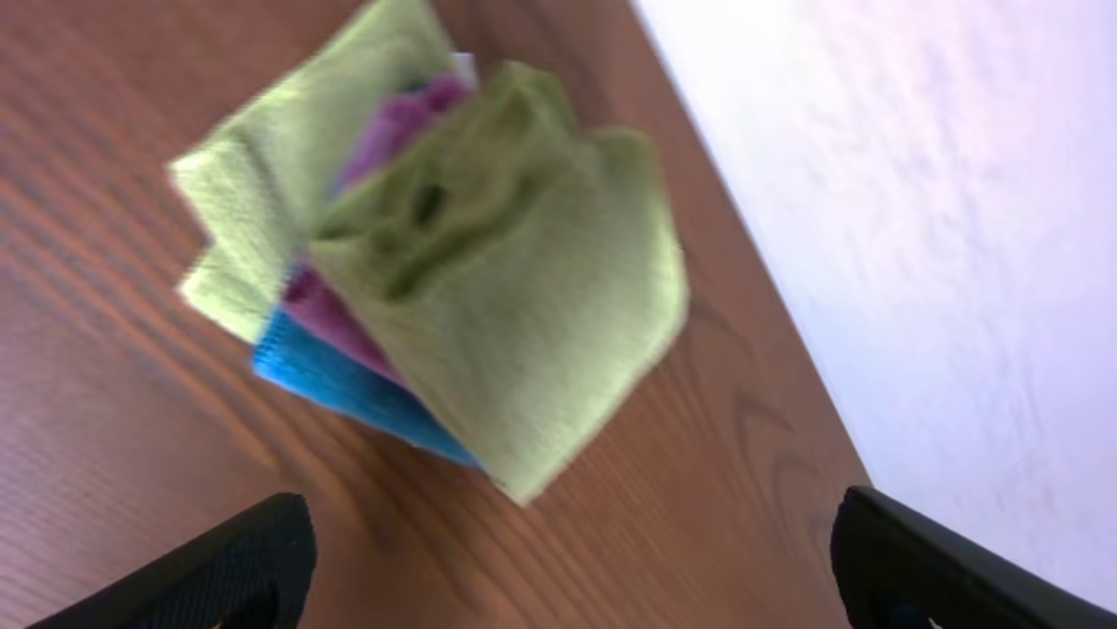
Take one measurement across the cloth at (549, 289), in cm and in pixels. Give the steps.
True size ≈ 13.9 cm
Endpoints: (424, 134), (629, 388)
Apparent size = √((629 − 424)² + (388 − 134)²) = 326 px
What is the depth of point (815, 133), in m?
0.41
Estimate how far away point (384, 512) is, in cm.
29.4
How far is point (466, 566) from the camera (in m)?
0.33
